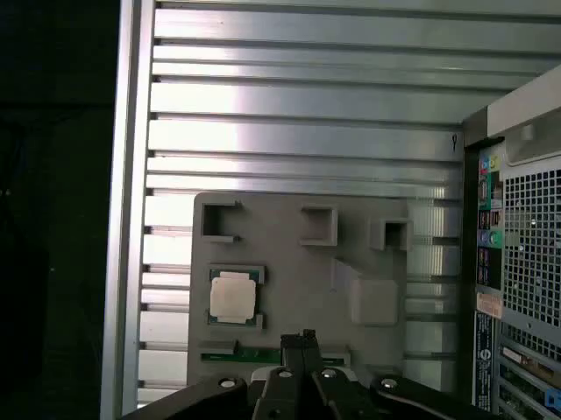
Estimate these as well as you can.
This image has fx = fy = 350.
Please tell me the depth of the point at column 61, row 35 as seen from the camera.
The point at column 61, row 35 is at a depth of 1204 mm.
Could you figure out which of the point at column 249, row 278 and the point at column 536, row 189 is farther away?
Between the point at column 249, row 278 and the point at column 536, row 189, the object deeper in the scene is the point at column 249, row 278.
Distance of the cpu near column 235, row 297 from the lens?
The distance from the camera to the cpu near column 235, row 297 is 337 mm.
